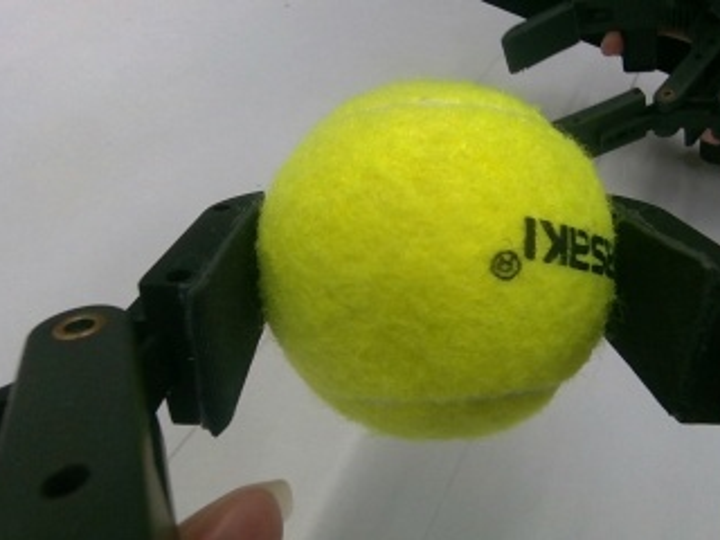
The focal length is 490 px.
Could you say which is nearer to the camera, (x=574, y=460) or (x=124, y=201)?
(x=574, y=460)

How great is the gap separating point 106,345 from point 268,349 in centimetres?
13.7

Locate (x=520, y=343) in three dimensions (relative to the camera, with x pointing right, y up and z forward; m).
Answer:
(0.026, -0.012, 0.077)

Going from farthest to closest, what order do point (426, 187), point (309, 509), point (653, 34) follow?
1. point (653, 34)
2. point (309, 509)
3. point (426, 187)

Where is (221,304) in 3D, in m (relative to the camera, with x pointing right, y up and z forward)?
(-0.023, -0.006, 0.083)

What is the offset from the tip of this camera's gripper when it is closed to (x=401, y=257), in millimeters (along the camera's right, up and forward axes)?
(-7, -3, -32)

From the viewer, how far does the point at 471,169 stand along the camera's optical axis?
7.5 cm

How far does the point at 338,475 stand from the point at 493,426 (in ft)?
0.356

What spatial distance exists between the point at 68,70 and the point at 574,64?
1.101ft

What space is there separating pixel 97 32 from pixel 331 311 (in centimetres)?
32.2

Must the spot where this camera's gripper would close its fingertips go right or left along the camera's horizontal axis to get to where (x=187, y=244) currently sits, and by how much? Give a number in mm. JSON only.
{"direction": "left", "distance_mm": 43}

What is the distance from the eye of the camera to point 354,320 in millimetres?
81

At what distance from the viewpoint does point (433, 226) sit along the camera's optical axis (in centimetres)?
7.4

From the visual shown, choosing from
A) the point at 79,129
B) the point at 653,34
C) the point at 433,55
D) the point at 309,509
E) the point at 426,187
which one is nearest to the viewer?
the point at 426,187

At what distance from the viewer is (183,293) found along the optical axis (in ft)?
0.246

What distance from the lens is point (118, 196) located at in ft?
0.801

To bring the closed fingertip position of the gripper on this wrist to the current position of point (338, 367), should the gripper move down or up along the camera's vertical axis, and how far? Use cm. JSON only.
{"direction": "down", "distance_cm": 2.1}

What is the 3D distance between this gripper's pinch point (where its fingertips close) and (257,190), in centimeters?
16.6

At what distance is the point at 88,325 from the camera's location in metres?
0.076

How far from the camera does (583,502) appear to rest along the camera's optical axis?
181 millimetres

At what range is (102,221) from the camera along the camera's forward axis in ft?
0.771

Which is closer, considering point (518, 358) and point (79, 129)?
point (518, 358)

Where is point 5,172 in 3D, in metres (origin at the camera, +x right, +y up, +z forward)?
(-0.169, 0.047, 0.247)

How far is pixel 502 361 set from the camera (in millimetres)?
78

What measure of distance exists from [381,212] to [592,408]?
174 mm

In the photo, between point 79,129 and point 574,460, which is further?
point 79,129

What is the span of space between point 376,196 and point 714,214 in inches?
11.37
